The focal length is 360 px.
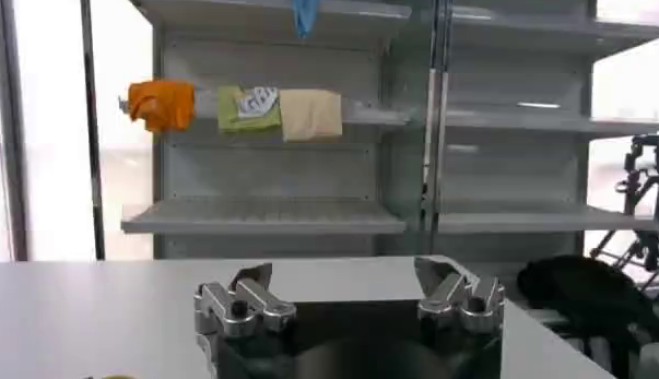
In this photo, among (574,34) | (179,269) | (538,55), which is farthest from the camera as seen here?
(538,55)

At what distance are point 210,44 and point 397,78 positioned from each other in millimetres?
757

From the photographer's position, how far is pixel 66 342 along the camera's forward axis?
37.4 cm

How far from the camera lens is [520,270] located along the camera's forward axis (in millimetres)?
1661

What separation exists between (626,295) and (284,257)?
1.221 metres

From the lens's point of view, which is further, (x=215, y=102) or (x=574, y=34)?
(x=574, y=34)

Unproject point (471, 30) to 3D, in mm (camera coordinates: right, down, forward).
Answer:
(512, -574, 1292)

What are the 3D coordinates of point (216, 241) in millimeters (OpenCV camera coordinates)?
(-465, 217, 1504)

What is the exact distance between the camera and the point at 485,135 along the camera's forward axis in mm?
1594

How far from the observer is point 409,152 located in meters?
1.224

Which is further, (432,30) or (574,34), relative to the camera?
(574,34)

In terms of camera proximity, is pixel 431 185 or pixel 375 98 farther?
pixel 375 98

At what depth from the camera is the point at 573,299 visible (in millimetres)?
1204

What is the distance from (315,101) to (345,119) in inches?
4.45

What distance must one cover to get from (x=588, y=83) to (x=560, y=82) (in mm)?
147

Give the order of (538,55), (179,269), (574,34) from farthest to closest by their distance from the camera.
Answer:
(538,55) → (574,34) → (179,269)

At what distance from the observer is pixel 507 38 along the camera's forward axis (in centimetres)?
138.5

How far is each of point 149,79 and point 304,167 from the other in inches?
31.32

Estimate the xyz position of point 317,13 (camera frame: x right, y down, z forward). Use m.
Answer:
(-0.038, -0.561, 1.160)

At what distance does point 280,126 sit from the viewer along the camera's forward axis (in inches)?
44.27

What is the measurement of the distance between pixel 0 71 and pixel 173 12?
38.21 inches

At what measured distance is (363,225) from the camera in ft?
3.925

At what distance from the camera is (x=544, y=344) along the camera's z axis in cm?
38.9
